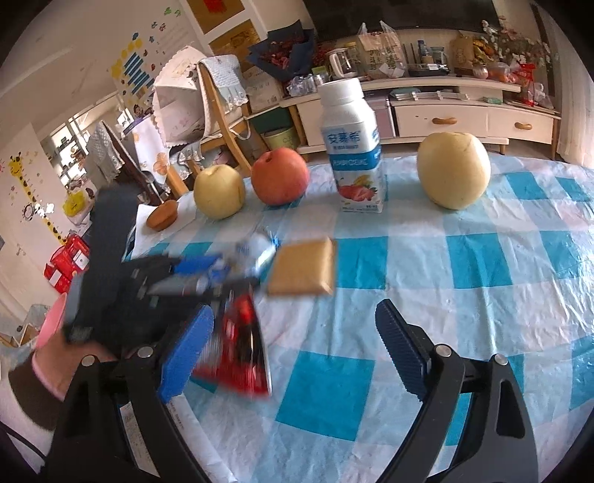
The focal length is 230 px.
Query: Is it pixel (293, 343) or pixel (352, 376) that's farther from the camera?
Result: Pixel (293, 343).
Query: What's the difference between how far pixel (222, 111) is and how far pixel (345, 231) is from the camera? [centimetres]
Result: Approx. 89.8 centimetres.
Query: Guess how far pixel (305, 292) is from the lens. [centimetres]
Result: Approx. 18.2 centimetres.
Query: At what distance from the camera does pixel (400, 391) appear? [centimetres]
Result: Approx. 10.5 centimetres.
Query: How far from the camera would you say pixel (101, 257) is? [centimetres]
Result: Approx. 9.5 centimetres.
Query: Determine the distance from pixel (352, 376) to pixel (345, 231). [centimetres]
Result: Approx. 13.9 centimetres.
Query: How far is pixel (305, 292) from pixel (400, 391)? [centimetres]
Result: Approx. 10.7 centimetres.
